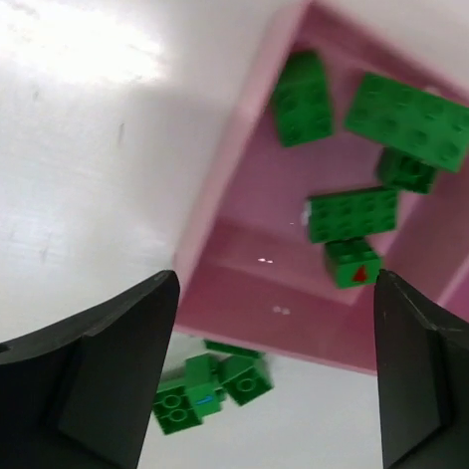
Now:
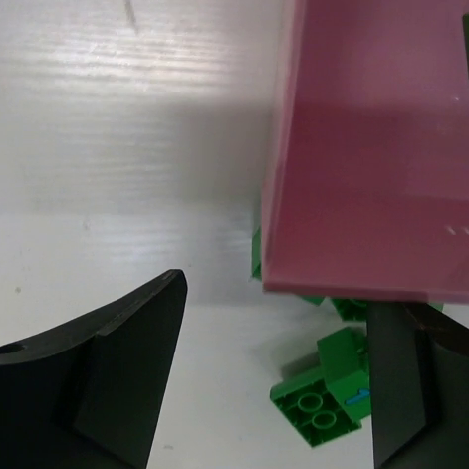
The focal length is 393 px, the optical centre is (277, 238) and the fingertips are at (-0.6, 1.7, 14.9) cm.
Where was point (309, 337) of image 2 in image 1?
[180, 356]
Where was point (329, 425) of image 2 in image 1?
[180, 419]
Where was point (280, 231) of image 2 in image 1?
[191, 291]
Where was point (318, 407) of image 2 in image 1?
[176, 405]
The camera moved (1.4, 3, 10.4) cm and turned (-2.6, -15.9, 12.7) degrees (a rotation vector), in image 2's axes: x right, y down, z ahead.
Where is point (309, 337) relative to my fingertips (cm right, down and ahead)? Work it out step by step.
Same point in image 1: (180, 356)
Lens distortion: small
With the camera's turn undone = (180, 356) rotated by (2.6, 15.9, -12.7) degrees = (316, 341)
Parallax in x = 316 - 309 = 7 px, too small to triangulate
Depth: about 20.8 cm
Right of the camera = (x - centre x) * depth / focal length = (309 - 277) * 20.8 / 393 = 1.7 cm
Down from the camera = (y - centre y) * depth / focal length = (337 - 238) * 20.8 / 393 = 5.2 cm
Offset = (right, down, depth) - fingertips = (1.7, 5.2, 20.8) - (-0.6, 1.7, 14.9) = (2.3, 3.5, 5.9) cm
If I closed now, would that point be between the fingertips? no
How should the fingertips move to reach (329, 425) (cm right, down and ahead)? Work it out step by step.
Same point in image 1: (180, 419)
Lens distortion: small
With the camera's turn undone = (180, 419) rotated by (2.6, 15.9, -12.7) degrees = (329, 400)
Parallax in y = 400 - 425 = -25 px
Pixels from centre = 400 - 238 = 162 px
Depth = (focal length * move down - pixels from centre * move ahead) / parallax = (393 * 3 - 162 * 10.4) / (-25) = (1179 - 1684.8) / (-25) = -505.8 / (-25) = 20.2 cm
Right of the camera = (x - centre x) * depth / focal length = (329 - 277) * 20.2 / 393 = 2.7 cm
Down from the camera = (y - centre y) * depth / focal length = (425 - 238) * 20.2 / 393 = 9.6 cm
Offset = (right, down, depth) - fingertips = (2.7, 9.6, 20.2) - (-0.6, 1.7, 14.9) = (3.3, 7.9, 5.3) cm
If I closed now, would that point be between the fingertips? no
